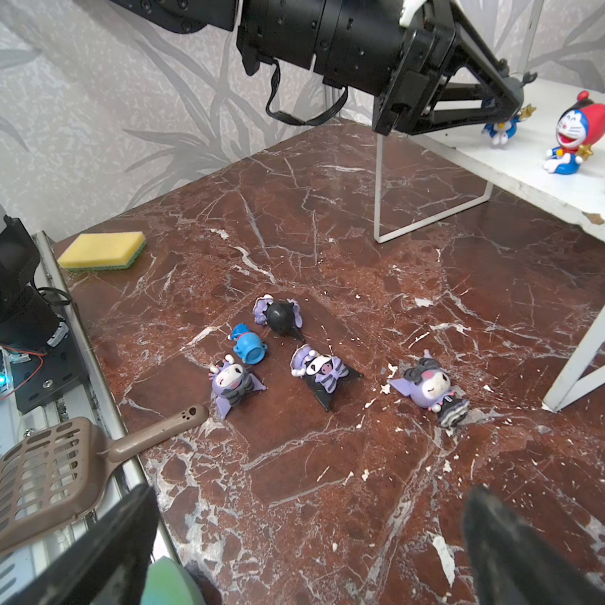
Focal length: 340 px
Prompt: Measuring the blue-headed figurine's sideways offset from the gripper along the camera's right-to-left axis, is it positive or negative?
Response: positive

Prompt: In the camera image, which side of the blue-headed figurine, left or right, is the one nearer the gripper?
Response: right

